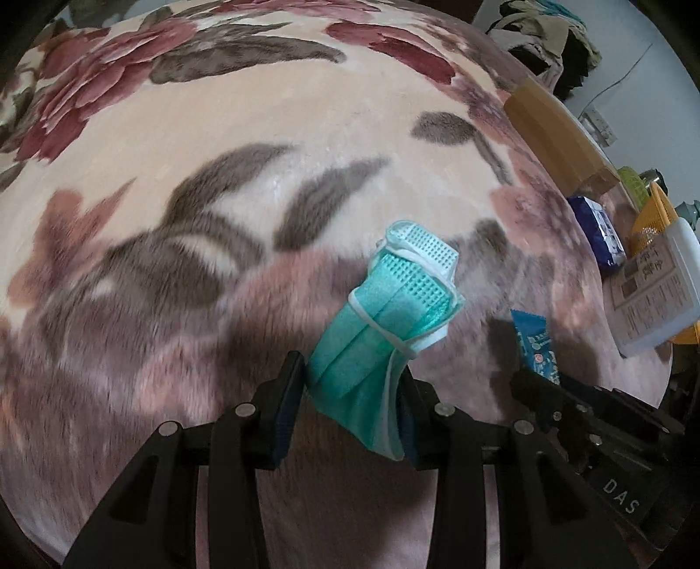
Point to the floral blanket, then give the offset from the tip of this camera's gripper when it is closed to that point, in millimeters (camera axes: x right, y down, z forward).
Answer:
[218, 175], offset (-80, -106, 10)

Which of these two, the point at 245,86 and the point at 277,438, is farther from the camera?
the point at 245,86

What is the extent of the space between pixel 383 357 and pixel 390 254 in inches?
1.42

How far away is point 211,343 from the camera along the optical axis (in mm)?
123

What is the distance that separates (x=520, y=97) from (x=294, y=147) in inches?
13.12

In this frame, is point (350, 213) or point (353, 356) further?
point (350, 213)

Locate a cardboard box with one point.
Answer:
(556, 131)

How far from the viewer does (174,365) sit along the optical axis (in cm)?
11.6

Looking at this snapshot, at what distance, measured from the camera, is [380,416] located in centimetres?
9.2

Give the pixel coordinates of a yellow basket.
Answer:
[656, 214]

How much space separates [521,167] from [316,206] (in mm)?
211

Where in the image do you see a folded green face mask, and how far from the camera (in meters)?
(389, 314), 0.090 meters

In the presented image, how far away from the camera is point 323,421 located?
0.13 metres

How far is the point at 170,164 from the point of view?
152 mm

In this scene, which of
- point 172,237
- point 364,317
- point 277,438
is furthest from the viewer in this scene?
point 172,237

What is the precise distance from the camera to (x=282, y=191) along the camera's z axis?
0.15 m

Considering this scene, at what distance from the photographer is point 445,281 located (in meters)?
0.09

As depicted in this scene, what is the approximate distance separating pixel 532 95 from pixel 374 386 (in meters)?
0.40

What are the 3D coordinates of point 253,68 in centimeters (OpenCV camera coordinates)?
(-10.2, -24.0, 20.1)

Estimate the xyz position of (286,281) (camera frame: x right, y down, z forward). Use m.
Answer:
(-0.033, -0.006, 0.138)

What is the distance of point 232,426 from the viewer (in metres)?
0.07
